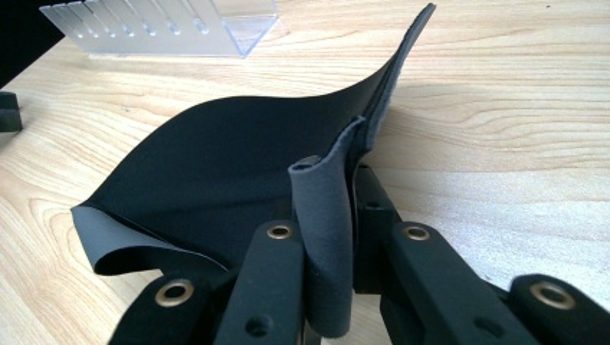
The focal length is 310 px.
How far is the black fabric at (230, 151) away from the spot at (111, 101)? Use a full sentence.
A straight line from the black fabric at (230, 151) to the spot at (111, 101) would be 201 mm long.
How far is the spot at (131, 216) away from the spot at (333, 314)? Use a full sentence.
A straight line from the spot at (131, 216) to the spot at (333, 314) would be 173 mm long.
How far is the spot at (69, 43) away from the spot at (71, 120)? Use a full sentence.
A straight line from the spot at (69, 43) to the spot at (71, 120) would be 241 mm long.
